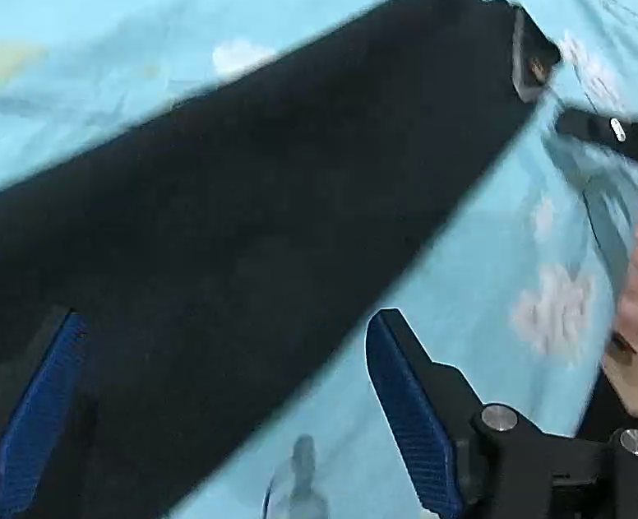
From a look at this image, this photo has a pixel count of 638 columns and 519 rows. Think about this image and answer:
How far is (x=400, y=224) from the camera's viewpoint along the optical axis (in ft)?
0.750

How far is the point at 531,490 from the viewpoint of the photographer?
65 millimetres

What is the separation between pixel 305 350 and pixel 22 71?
16.8 centimetres

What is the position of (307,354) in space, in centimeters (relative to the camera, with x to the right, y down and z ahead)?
(-0.4, 3.7, 19.6)

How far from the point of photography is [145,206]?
178 mm

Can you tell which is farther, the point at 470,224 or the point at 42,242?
the point at 470,224

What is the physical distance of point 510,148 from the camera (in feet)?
0.886

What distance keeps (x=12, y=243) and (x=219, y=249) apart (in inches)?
3.03

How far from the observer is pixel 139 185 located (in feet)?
0.582

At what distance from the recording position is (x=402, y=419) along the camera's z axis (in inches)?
3.96

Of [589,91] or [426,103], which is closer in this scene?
[426,103]

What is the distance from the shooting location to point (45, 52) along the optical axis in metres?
0.186

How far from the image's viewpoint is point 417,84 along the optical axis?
0.249 metres

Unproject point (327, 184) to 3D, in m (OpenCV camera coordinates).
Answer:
(0.004, -0.032, 0.217)

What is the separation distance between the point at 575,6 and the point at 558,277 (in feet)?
0.884

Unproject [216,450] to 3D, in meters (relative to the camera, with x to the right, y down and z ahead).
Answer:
(-0.034, 0.069, 0.171)

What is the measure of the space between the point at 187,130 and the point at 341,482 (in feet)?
0.507

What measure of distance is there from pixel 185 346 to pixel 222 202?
5.8cm

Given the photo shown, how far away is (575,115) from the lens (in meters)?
0.255

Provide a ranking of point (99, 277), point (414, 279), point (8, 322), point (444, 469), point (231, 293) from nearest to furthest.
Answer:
point (444, 469) < point (8, 322) < point (99, 277) < point (231, 293) < point (414, 279)

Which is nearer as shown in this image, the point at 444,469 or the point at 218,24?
the point at 444,469

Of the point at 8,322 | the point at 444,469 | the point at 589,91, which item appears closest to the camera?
the point at 444,469
